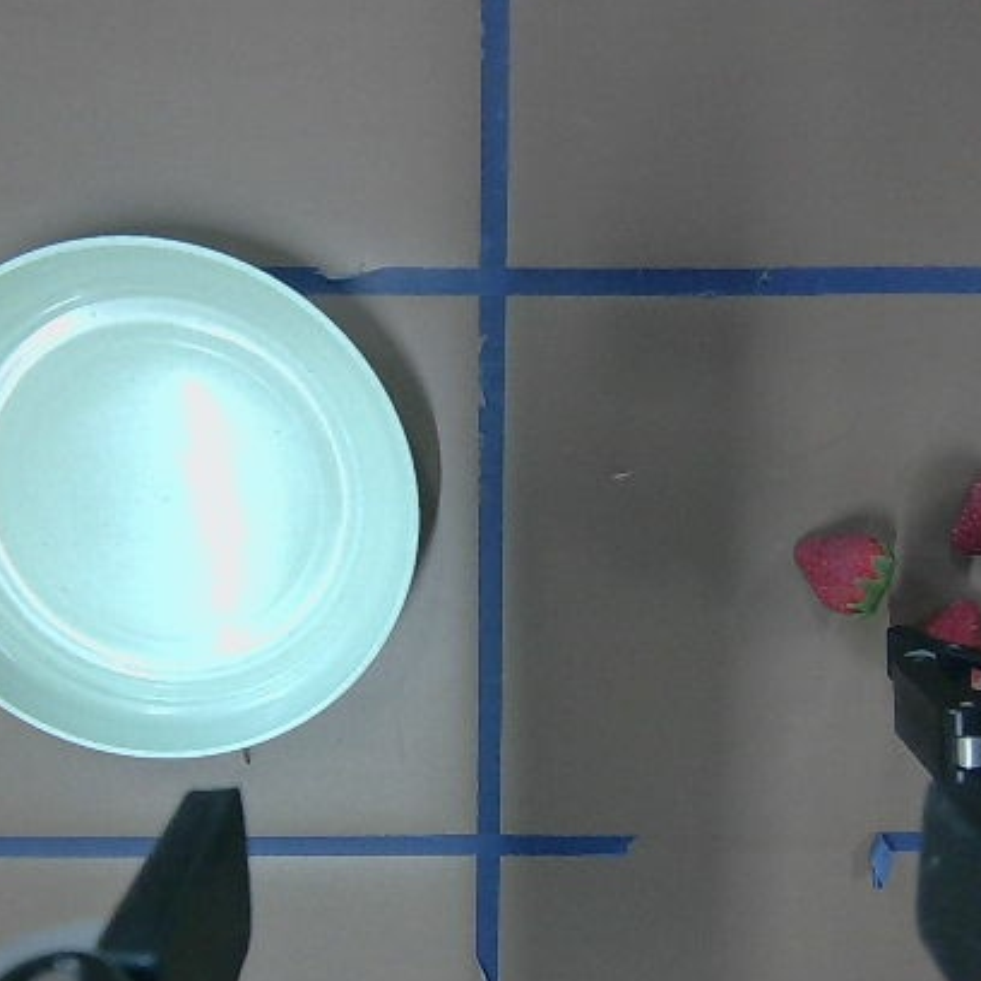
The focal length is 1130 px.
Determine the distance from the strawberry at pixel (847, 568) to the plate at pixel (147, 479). approximately 26.6 centimeters
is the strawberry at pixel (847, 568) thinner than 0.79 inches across nope
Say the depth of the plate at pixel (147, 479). approximately 42.9 centimeters
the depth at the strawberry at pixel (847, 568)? approximately 42.1 centimeters
